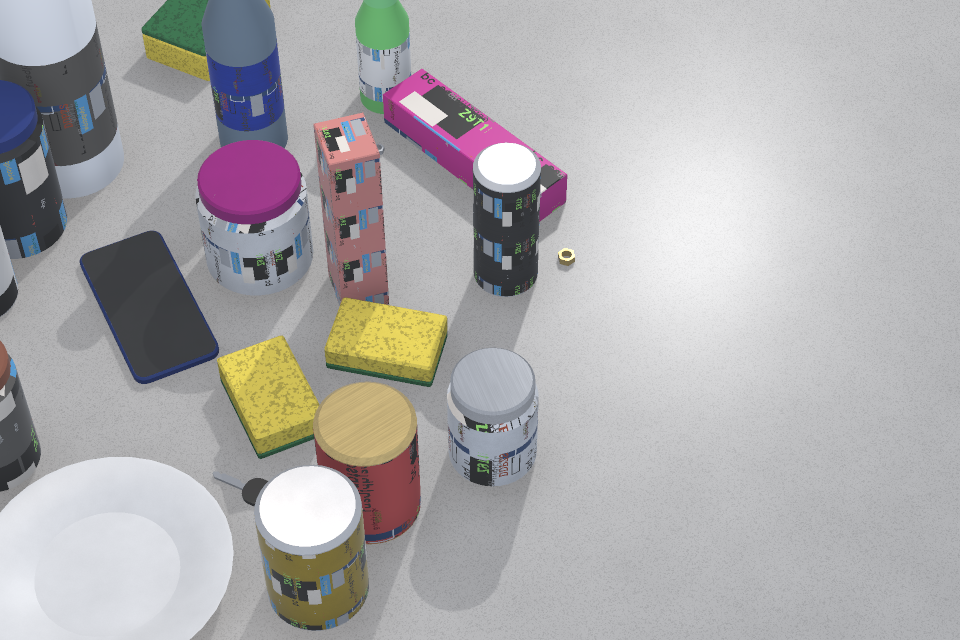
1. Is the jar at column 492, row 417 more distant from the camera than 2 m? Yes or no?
no
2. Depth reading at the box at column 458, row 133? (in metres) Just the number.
1.64
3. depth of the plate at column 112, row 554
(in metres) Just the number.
1.41
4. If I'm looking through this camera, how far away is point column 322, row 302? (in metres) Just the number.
1.57
